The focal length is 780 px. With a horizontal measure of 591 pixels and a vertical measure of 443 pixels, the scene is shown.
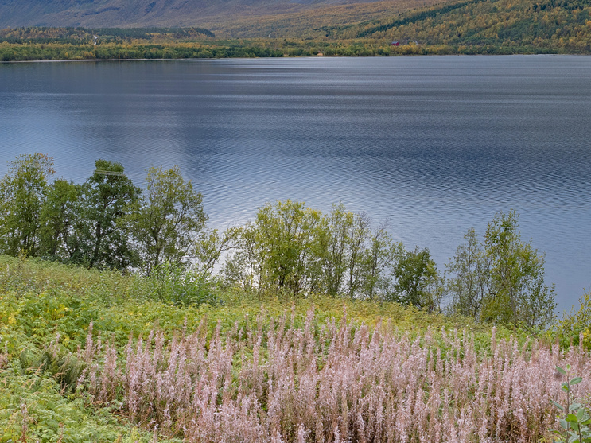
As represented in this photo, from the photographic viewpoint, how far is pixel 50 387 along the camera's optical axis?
860 cm

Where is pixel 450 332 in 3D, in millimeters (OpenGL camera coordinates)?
(2838, -1993, -14171)

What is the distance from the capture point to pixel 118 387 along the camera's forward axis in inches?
363

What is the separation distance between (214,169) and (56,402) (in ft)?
184

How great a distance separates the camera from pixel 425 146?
7109 cm

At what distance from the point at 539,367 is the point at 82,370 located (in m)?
5.67

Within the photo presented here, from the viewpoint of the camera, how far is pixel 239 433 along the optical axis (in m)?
7.86

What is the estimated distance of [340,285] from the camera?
3858 cm

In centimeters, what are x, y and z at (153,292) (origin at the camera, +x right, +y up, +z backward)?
(-286, -142, -1637)

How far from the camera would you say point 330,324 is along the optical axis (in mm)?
11739

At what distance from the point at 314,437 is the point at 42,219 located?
36.9 metres

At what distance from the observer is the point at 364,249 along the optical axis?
39159 mm

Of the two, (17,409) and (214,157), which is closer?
(17,409)

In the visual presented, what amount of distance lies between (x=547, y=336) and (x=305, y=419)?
8.97 metres

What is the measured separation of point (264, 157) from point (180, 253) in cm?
2822

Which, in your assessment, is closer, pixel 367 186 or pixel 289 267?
pixel 289 267

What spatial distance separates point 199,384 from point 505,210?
40.9 metres

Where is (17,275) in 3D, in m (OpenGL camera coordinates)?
(-5.94, -1.13, -17.38)

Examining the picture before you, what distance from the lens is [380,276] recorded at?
37412mm

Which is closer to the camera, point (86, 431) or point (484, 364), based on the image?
point (86, 431)

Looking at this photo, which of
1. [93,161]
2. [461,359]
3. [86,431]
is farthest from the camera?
[93,161]

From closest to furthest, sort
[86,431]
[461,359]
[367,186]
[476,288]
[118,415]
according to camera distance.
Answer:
[86,431], [118,415], [461,359], [476,288], [367,186]

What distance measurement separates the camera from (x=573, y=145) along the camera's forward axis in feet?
229
